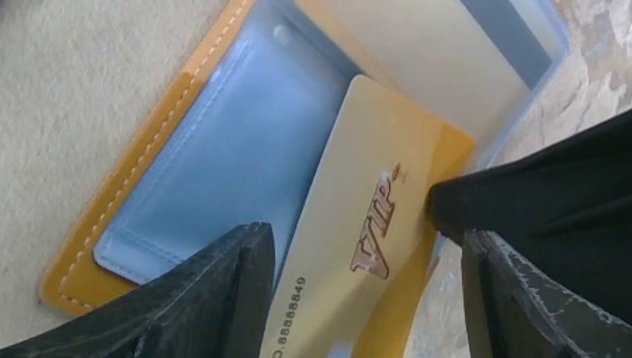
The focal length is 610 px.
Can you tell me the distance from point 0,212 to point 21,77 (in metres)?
0.03

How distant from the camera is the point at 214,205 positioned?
5.90 inches

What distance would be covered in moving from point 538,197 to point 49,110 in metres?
0.12

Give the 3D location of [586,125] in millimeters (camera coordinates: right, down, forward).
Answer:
(112, -22, 237)

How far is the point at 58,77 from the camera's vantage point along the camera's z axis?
13.4 cm

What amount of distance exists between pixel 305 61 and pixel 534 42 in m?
0.09

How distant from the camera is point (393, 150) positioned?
0.17 m

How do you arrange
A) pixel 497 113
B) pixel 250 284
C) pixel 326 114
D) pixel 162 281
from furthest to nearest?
pixel 497 113 > pixel 326 114 > pixel 250 284 > pixel 162 281

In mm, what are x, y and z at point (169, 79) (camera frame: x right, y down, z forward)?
(-34, -24, 146)

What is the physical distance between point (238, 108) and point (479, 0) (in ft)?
0.28

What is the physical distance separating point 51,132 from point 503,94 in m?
0.13

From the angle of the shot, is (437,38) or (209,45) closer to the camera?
(209,45)

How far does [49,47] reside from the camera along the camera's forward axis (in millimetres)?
132

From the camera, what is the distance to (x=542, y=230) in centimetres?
15.4

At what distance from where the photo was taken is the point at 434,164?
0.18 m

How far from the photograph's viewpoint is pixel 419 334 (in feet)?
0.67

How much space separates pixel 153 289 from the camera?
10.5 cm

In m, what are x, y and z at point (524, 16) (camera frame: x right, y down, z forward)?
(0.070, -0.054, 0.192)

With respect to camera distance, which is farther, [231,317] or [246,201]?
[246,201]

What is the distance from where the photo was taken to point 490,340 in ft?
0.37

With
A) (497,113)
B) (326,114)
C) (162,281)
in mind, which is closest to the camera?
(162,281)

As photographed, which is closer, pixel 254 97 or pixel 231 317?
pixel 231 317

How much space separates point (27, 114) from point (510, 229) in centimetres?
11.9
